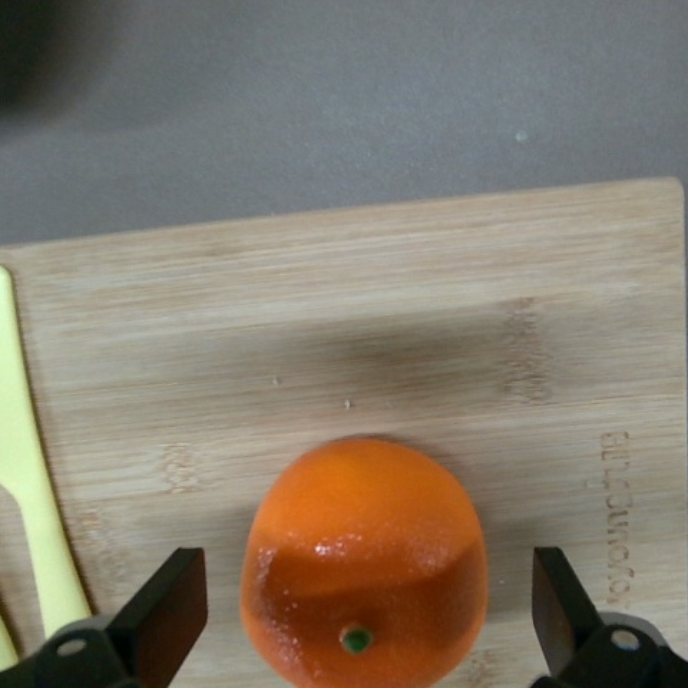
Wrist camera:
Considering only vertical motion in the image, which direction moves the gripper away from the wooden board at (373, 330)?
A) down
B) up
A
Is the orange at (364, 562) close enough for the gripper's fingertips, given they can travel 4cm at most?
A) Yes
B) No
A
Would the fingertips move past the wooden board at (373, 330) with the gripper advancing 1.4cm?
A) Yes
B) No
B
